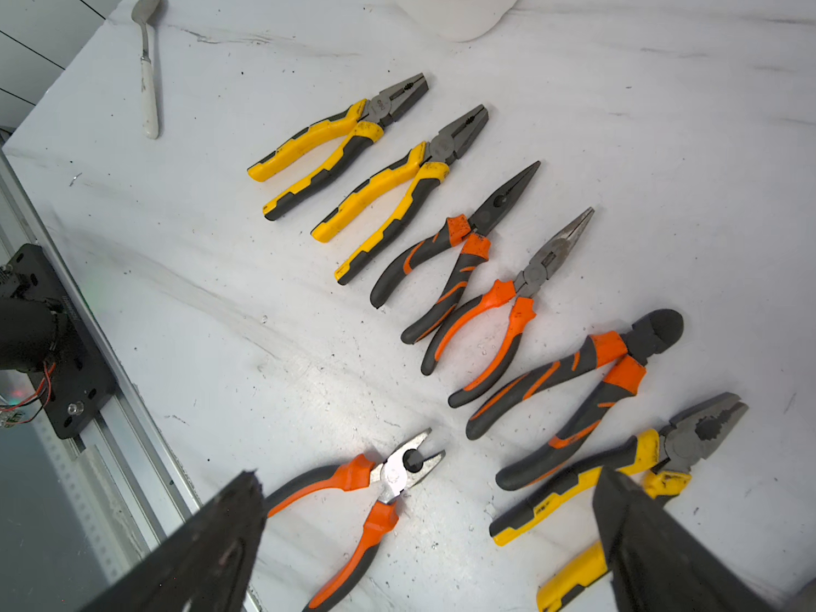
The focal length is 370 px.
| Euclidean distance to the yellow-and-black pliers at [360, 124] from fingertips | 289 millimeters. |
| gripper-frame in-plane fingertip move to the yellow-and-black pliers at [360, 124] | Left 63 millimeters; up 61 millimeters. |
